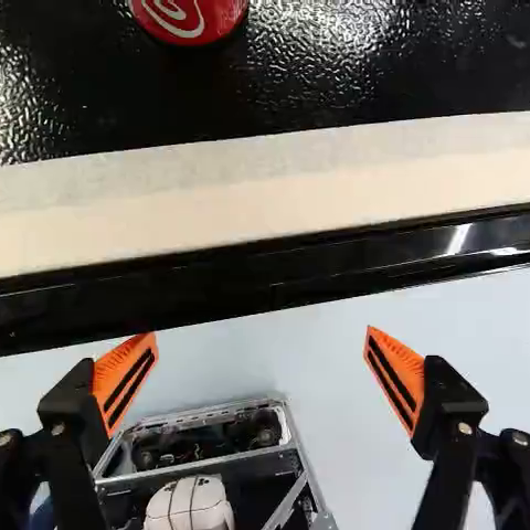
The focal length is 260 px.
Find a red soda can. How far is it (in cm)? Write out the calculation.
Pixel: (187, 17)
Endpoints: (138, 23), (240, 23)
Size in pixels = 240 - 138 = 102 px
Real size ~ 4.6 cm
Depth = focal length * real size / size in pixels = 260 * 4.6 / 102 = 11.7 cm
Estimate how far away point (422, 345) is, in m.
1.03
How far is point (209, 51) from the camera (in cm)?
12.7
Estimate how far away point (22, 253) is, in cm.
12.3
